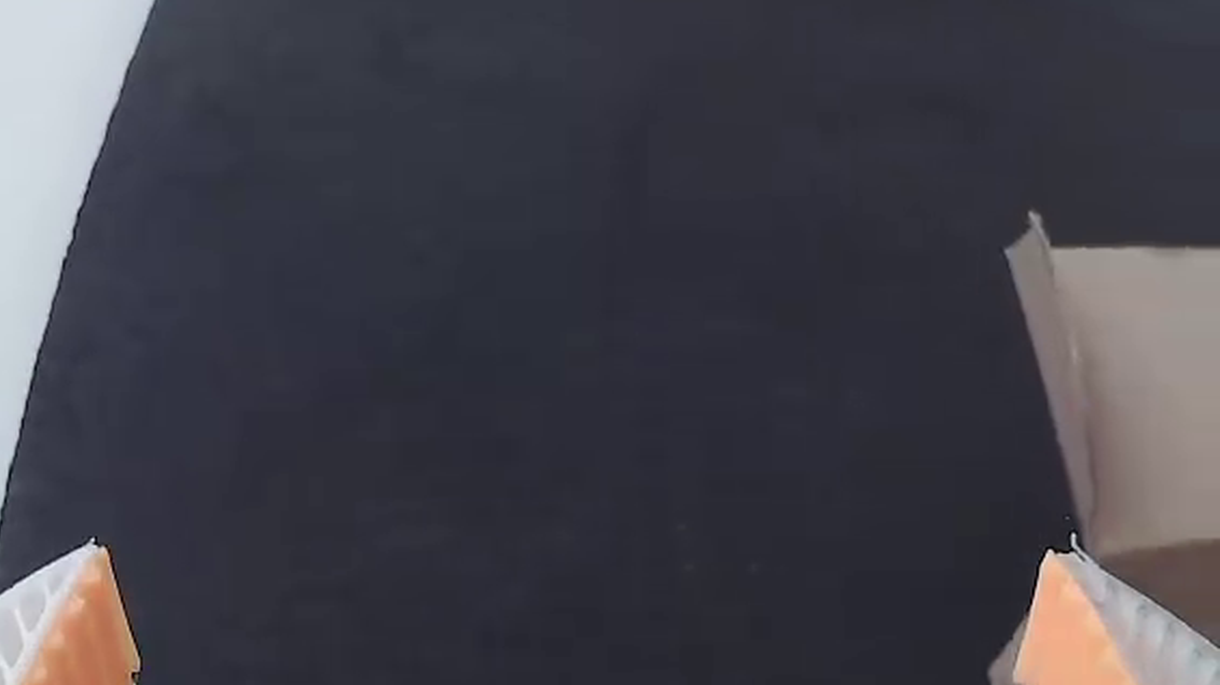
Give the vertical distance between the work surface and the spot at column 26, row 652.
It's 28.9 centimetres up.

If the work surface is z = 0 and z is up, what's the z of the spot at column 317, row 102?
It's 0.0 centimetres up.

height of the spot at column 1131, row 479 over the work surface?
It's 10.0 centimetres up.

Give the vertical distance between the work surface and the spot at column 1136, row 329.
Its height is 11.1 centimetres.

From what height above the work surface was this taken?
It's 38.8 centimetres up.

